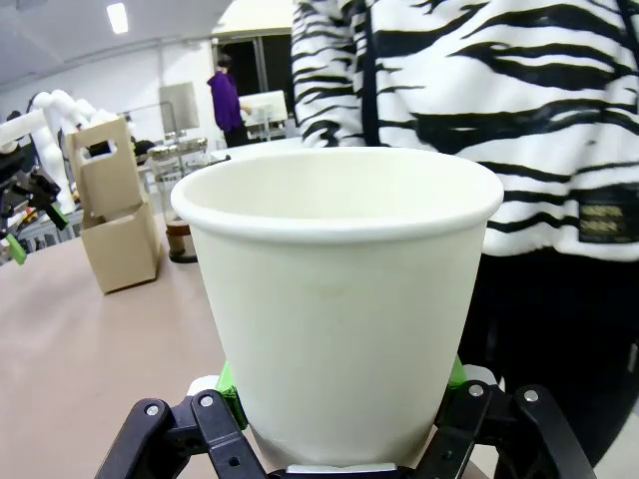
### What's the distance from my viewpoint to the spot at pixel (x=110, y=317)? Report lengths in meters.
0.380

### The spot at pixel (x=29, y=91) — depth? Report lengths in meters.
4.276

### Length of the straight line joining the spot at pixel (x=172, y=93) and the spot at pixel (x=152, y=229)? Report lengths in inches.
231.0

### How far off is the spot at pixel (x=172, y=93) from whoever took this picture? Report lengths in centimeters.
534.8

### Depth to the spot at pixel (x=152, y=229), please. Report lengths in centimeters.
53.4

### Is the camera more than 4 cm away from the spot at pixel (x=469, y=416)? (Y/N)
Y

